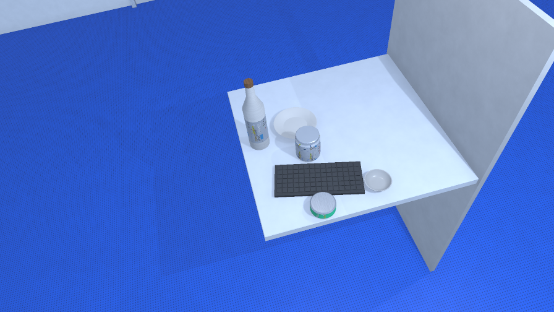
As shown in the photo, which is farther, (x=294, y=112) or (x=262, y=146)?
(x=294, y=112)

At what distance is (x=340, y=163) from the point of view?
1364 mm

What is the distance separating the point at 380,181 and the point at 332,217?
0.213m

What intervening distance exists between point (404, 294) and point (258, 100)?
3.897 ft

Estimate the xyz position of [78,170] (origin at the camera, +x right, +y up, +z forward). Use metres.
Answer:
(-1.271, -0.093, 2.484)

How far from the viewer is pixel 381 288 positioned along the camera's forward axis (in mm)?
1850

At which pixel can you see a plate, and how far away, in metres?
(293, 121), 1.524 metres

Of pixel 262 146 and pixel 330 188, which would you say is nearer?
pixel 330 188

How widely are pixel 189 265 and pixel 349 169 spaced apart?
43.35 inches

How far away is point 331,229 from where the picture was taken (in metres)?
2.067

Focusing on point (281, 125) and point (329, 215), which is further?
point (281, 125)

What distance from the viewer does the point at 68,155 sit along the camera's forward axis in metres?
2.576

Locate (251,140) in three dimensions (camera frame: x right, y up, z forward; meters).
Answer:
(-0.094, 0.056, 1.425)

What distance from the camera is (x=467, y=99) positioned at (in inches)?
49.04

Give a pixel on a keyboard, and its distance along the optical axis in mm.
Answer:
(318, 179), 1326 mm

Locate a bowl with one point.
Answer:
[378, 180]

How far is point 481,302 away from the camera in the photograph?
5.813 ft

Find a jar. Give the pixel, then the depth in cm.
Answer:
[307,143], 131.9 cm

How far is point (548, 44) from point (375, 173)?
1.993 feet

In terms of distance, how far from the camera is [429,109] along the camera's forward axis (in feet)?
4.911

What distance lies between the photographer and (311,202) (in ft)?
4.103
